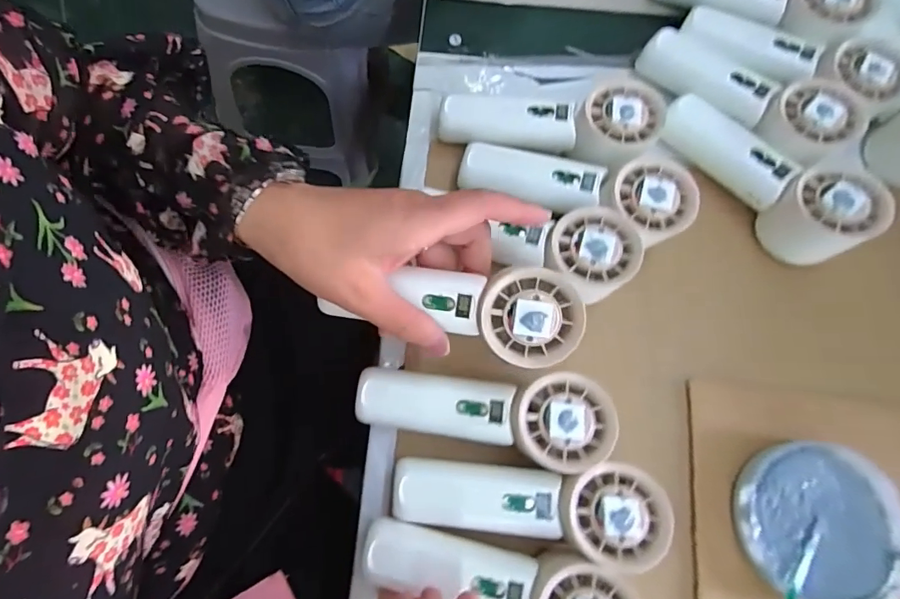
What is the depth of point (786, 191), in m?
0.33
